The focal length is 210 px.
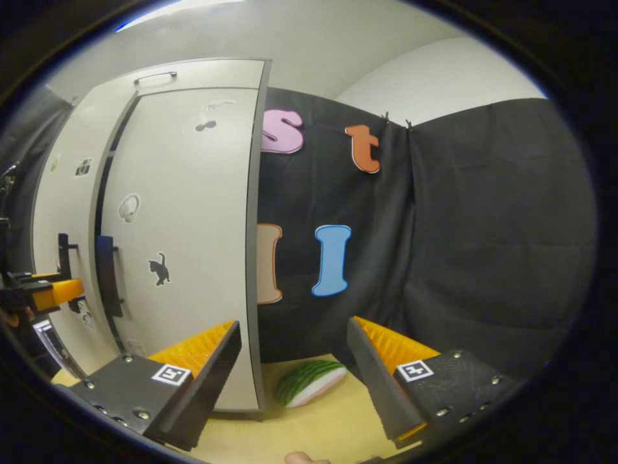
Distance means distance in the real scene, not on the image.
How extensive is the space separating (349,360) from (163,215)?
1107mm

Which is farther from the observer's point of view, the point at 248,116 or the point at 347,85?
the point at 347,85

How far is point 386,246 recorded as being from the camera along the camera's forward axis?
2.914ft

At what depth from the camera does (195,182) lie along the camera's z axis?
0.903 feet

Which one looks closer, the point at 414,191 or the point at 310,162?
the point at 310,162

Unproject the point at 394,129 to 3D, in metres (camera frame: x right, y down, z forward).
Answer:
(0.502, -0.657, 0.966)

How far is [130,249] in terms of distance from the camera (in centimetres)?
22.9

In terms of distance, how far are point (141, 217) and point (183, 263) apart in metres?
0.108

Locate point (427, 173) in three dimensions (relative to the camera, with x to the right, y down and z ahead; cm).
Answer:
(61.1, -33.8, 88.8)

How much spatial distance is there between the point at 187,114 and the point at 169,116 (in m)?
0.036

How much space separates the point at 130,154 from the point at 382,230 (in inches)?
36.61

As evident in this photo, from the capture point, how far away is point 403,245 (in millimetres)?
927

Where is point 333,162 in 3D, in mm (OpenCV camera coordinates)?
(106, -331, 812)

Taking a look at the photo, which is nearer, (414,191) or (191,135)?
(191,135)

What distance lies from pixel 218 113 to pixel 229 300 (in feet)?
1.217

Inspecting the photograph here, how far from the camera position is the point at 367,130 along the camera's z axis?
89.0 centimetres

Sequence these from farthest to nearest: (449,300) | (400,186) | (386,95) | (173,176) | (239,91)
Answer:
(386,95) > (400,186) > (449,300) > (239,91) > (173,176)

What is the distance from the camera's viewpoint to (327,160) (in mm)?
803

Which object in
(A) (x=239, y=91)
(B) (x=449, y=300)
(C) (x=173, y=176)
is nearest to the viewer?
(C) (x=173, y=176)

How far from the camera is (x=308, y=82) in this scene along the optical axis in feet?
5.667

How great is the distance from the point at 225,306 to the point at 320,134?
0.816 m

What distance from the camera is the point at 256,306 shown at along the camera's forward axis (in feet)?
0.998

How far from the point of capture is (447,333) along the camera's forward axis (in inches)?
26.19
